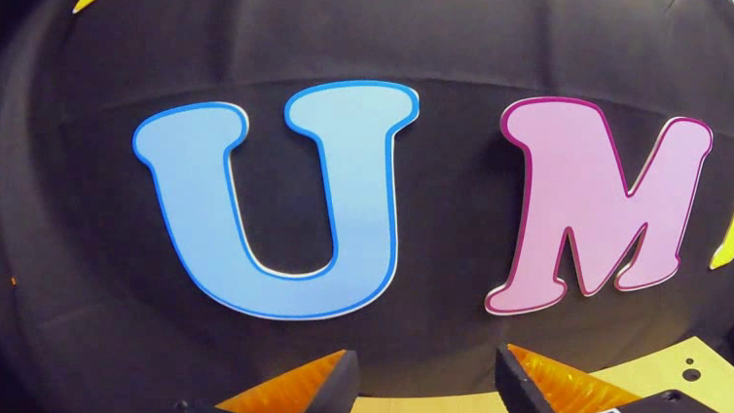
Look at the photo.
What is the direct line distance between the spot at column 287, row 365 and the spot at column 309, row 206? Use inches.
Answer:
13 in
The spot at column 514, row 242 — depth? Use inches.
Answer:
13 in
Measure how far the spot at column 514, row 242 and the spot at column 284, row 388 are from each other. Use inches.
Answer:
12 in
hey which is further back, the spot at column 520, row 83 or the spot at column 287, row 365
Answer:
the spot at column 287, row 365
